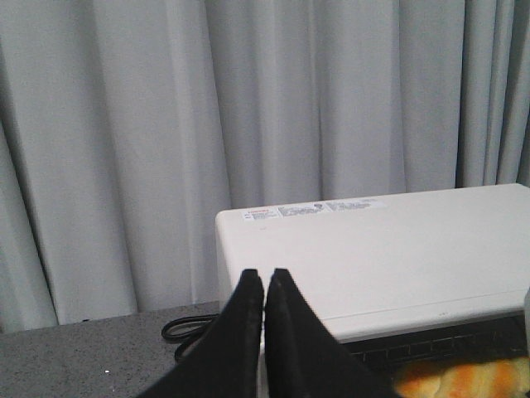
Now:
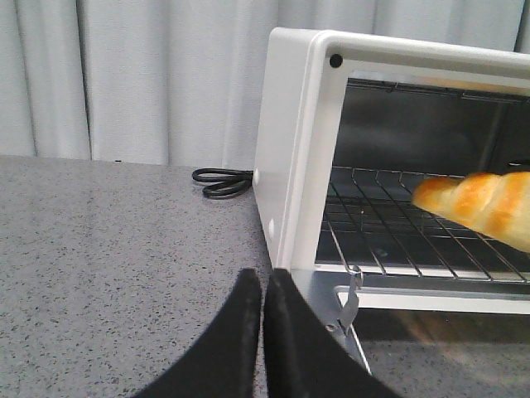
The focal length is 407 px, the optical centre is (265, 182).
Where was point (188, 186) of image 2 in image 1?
[160, 348]
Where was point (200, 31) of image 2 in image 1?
[150, 185]
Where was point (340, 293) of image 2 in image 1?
out of view
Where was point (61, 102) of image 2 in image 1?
[19, 280]
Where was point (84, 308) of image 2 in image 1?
out of view
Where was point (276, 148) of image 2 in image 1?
hidden
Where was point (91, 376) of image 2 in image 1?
out of view
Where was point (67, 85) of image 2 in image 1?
[22, 265]
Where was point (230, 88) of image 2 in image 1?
[189, 231]
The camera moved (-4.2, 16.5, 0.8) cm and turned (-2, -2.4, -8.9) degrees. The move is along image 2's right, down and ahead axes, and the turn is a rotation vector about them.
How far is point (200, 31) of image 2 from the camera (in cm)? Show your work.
Match in image 1: (150, 185)
Lens distortion: small
Corrected for the turn = (150, 185) rotated by (2, 2.4, 8.9) degrees = (170, 155)
Disparity in y = 155 - 31 = 124 px
Pixels from centre = 155 - 182 = -27 px
Depth = (focal length · move down - pixels from centre · move ahead) / disparity = (407 · 16.5 - (-27) · 0.8) / 124 = (6715.5 - (-21.6)) / 124 = 6737.1 / 124 = 54.3 cm
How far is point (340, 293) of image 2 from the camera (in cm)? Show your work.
Match in image 1: out of view, so can't triangulate
Depth by eye ≈ 27.4 cm
